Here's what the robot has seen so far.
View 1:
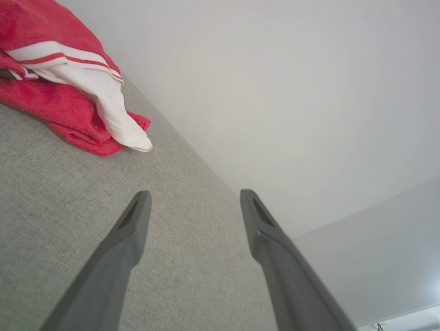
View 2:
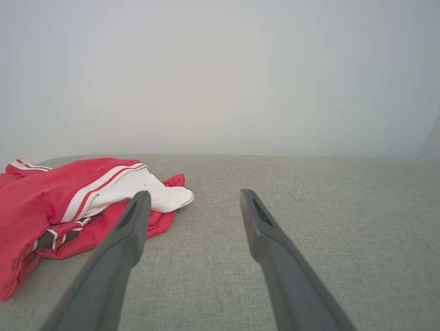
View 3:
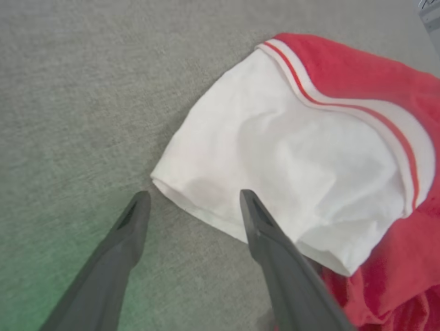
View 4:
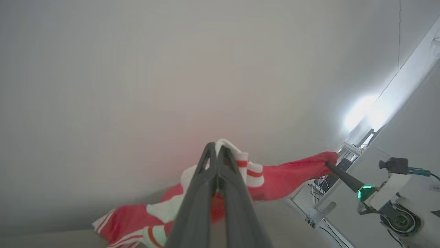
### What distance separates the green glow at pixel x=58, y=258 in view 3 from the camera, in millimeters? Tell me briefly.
97 millimeters, roughly.

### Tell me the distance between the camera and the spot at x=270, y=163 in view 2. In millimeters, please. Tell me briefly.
Depth: 408 millimeters.

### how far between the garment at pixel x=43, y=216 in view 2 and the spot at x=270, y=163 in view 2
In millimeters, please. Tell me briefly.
It comes to 335 millimeters.

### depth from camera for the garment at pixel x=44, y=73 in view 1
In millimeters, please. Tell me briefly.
Around 173 millimeters.

